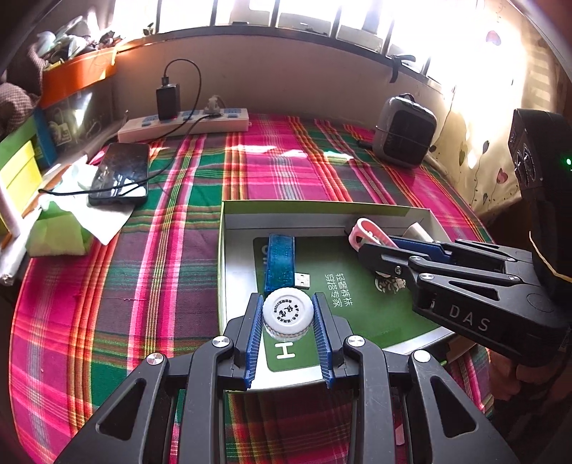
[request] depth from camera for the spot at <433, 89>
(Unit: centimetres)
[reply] 40.7 centimetres.
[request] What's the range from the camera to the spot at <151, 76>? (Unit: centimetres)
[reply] 33.6 centimetres.
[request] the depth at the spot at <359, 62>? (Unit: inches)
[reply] 14.8 inches.
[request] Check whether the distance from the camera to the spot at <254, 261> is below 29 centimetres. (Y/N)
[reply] Y.
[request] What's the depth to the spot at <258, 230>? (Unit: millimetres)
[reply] 208 millimetres.
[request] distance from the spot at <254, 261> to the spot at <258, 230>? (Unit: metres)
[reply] 0.035 metres.
